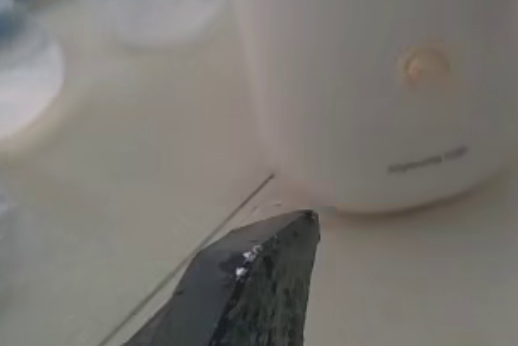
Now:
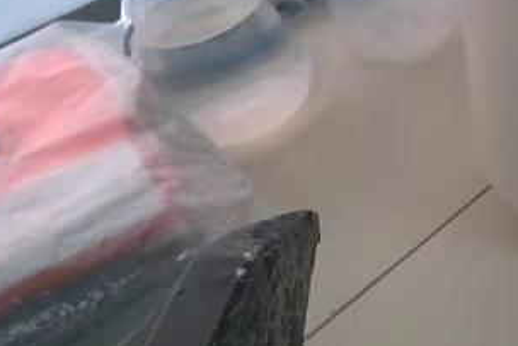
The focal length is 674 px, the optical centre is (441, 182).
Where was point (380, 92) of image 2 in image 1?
[143, 80]
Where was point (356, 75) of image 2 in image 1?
[113, 62]
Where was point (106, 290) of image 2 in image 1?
out of view
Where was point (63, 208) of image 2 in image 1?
out of view
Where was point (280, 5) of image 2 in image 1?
out of view
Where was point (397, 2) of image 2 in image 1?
out of view
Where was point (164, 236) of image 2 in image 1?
out of view
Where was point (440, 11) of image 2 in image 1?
out of view
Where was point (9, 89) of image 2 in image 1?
out of view
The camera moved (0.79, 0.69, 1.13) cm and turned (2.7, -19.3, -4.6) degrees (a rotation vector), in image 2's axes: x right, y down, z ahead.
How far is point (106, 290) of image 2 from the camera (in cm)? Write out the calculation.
Same point in image 1: out of view, so can't triangulate
Estimated depth ≈ 29.7 cm
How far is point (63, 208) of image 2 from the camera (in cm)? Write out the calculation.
Same point in image 1: out of view, so can't triangulate
Estimated depth ≈ 29.4 cm
